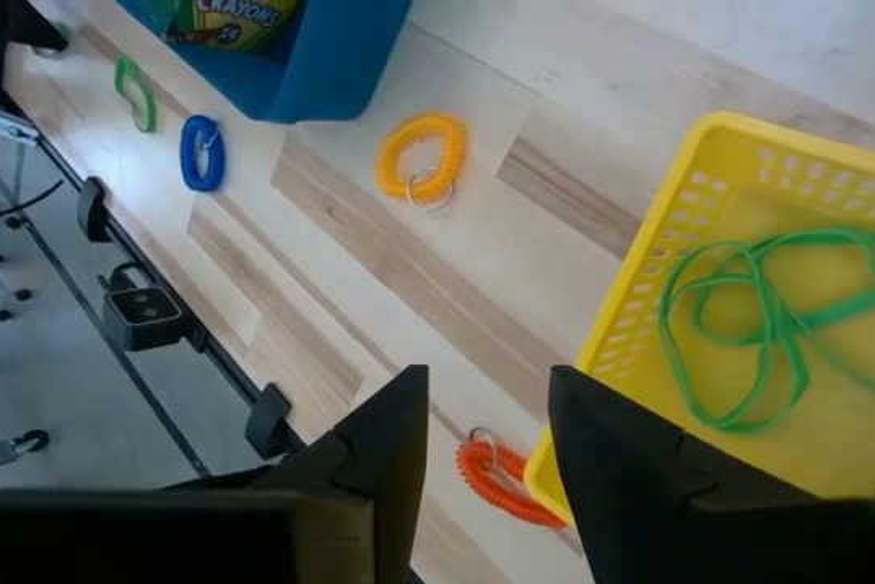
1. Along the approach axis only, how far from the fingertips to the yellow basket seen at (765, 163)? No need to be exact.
About 3 inches.
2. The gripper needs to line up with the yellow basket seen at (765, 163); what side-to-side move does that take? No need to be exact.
4 inches to the right.
